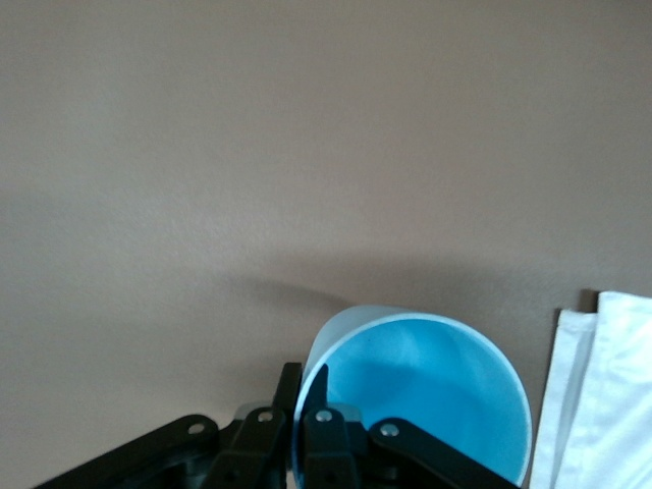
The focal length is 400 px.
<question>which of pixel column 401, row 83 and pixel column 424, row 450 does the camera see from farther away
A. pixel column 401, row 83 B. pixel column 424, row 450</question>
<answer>A. pixel column 401, row 83</answer>
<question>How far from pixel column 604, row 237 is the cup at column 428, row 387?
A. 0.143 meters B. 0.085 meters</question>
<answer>A. 0.143 meters</answer>
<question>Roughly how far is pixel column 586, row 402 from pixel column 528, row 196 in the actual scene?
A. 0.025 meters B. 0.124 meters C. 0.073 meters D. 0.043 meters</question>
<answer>B. 0.124 meters</answer>
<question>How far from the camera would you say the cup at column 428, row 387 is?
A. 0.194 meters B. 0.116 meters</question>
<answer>A. 0.194 meters</answer>
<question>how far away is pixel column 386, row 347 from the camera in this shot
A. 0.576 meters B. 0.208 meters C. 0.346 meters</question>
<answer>B. 0.208 meters</answer>
